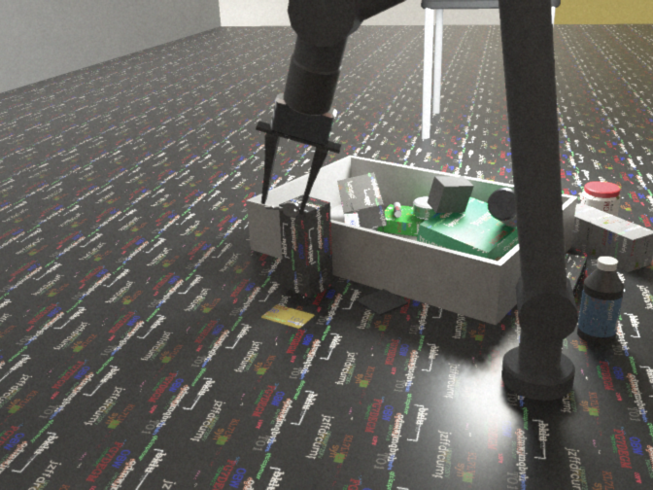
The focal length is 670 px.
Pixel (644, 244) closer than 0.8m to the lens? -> nope
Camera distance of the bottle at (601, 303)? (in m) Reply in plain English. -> By my estimate, the bottle at (601, 303) is 1.10m from the camera.
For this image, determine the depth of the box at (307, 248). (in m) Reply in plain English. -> Seen from the camera, the box at (307, 248) lies at a depth of 1.27m.
